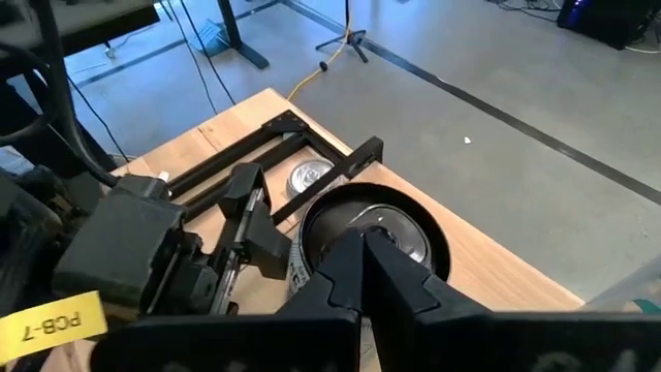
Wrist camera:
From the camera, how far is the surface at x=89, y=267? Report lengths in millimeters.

~140 mm

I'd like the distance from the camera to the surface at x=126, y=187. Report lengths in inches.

~6.3 in

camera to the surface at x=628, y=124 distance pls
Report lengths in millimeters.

~1660 mm

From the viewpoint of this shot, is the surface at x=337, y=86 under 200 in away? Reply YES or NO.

YES

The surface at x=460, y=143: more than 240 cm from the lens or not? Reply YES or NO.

NO

